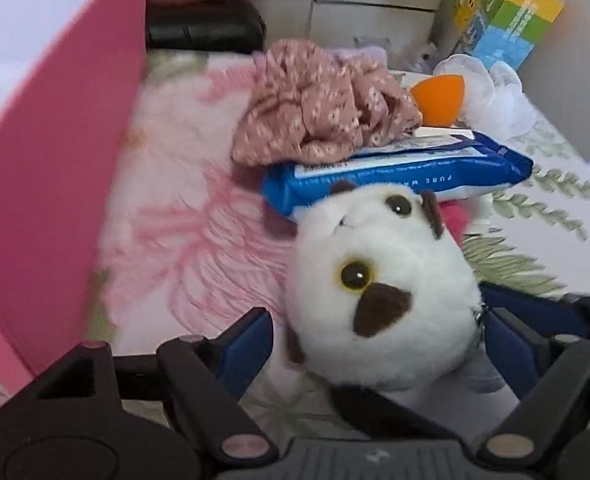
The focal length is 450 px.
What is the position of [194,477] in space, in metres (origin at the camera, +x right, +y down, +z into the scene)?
(-0.015, 0.032, 0.055)

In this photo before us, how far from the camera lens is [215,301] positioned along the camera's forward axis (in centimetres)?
20.1

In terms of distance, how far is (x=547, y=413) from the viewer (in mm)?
61

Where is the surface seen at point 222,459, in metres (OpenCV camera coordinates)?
(-0.011, 0.031, 0.059)

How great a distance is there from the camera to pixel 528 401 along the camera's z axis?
0.066 m

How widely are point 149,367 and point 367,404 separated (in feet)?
0.244

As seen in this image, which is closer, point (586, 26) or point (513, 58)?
point (586, 26)

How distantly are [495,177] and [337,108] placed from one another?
80 millimetres

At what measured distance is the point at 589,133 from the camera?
0.614 meters

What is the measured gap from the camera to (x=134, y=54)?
272mm

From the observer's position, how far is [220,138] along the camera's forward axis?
0.932 feet

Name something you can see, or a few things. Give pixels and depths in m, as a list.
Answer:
- floral table [176,224]: 0.229 m
- plush toy [379,285]: 0.125 m

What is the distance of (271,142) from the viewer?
0.215 m

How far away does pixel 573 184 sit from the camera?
0.304m

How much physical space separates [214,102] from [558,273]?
25.8cm

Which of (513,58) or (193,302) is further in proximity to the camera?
(513,58)

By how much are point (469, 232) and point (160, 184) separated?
0.180 meters

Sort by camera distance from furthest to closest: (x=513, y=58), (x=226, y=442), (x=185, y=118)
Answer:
1. (x=513, y=58)
2. (x=185, y=118)
3. (x=226, y=442)
